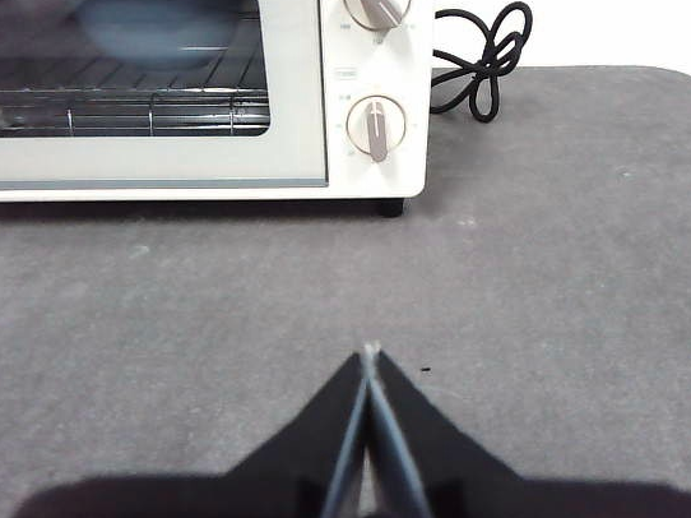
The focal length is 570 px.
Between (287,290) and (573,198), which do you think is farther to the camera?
(573,198)

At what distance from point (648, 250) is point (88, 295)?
353 mm

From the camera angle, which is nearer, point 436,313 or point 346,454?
point 346,454

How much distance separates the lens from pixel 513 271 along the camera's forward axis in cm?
35.8

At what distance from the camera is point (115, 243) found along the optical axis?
388 millimetres

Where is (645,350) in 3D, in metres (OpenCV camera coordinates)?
(0.158, 0.048, 0.298)

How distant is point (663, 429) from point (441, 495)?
0.785 ft

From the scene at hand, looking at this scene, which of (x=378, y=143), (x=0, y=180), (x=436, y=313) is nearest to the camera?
(x=436, y=313)

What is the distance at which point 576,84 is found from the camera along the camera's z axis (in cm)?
65.7

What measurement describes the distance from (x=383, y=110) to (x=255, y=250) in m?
0.122

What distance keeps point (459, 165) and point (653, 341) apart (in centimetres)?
23.1

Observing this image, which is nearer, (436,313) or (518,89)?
(436,313)

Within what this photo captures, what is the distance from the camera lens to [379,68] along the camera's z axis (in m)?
0.334

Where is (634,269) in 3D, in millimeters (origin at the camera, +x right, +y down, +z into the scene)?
(183, 7, 358)

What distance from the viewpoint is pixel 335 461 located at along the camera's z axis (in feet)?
0.271

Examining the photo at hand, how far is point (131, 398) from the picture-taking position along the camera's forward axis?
278mm

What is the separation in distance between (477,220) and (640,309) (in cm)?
12.7

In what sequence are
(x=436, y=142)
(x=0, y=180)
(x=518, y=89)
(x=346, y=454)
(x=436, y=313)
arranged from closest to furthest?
(x=346, y=454) → (x=436, y=313) → (x=0, y=180) → (x=436, y=142) → (x=518, y=89)

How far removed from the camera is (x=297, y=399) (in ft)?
0.905

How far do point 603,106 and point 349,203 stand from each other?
13.42 inches

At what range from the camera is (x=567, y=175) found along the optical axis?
1.538 ft

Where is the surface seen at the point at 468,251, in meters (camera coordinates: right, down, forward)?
(0.081, -0.005, 0.377)

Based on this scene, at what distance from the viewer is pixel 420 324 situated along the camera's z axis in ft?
1.044
